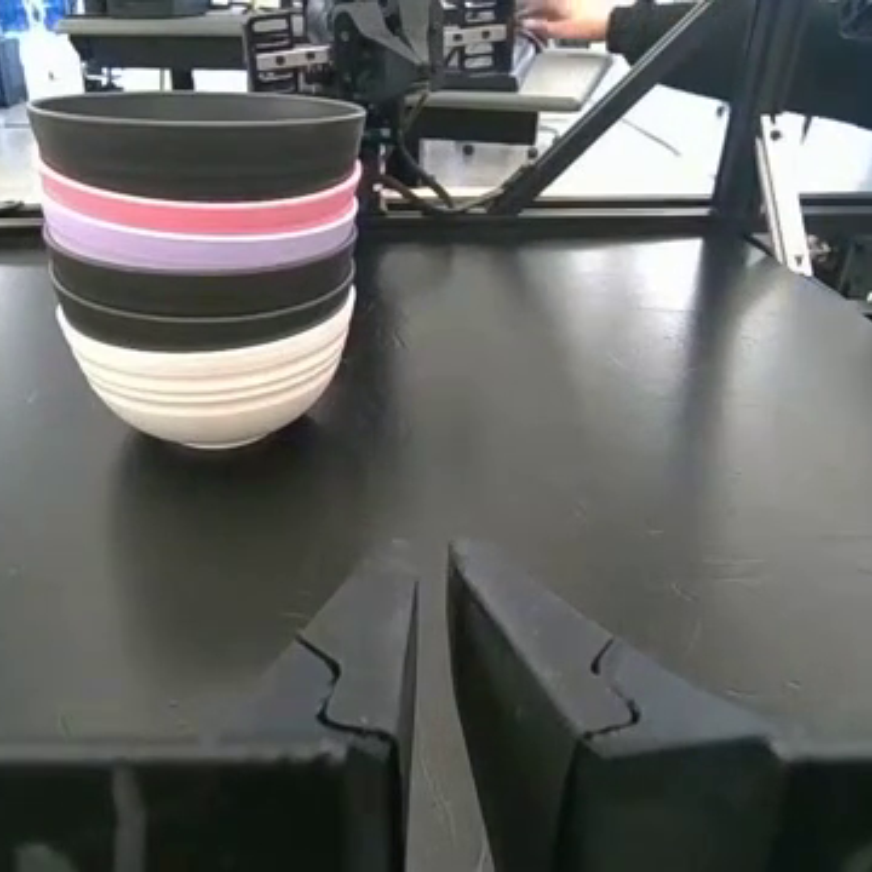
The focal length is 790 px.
Determine the lateral and vertical displacement of the end effector required to align it with the pink bowl @ (173, 216) in the gripper's frame. Report lengths in meters. Format: JSON Use signs: + is right and down.
Answer:
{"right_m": -0.085, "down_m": -0.034}
For the fingertips to meet the top black bowl @ (146, 144), what sideways, vertical and forward/back shift is required, in meters? Format: JSON Positive means right and down and forward.
Answer:
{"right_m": -0.093, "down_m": -0.061, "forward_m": 0.224}
What left-right shift would put the TCP in line with the white bowl @ (204, 398), in meters? Format: JSON Positive means right.
Answer:
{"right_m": -0.080}
Teleop check — nudging the hand 0.11 meters forward, would it still be short of the pink bowl @ (173, 216)? Format: JSON
Answer:
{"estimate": true}
